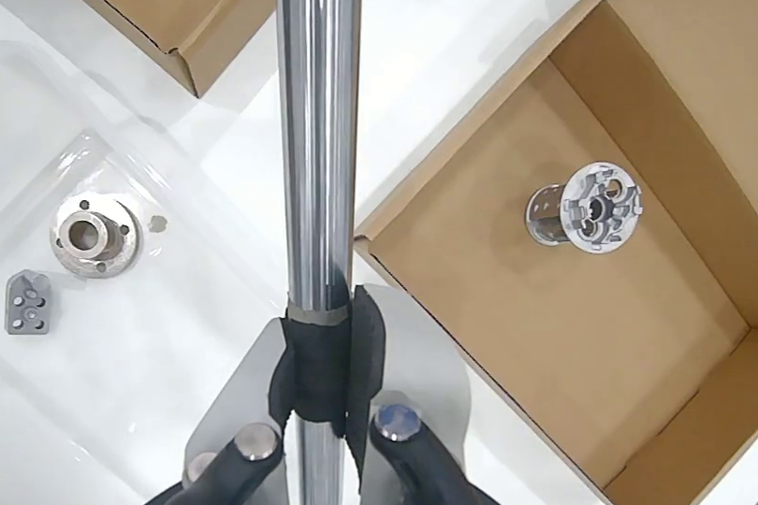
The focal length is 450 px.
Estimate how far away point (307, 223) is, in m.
0.105
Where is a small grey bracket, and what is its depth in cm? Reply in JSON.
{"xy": [31, 306], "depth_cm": 30.2}
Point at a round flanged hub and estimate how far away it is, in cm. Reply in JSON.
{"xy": [94, 238], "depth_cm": 30.1}
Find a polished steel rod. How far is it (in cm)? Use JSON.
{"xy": [313, 86], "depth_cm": 9.1}
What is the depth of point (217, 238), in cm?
31.8
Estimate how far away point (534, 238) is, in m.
0.339
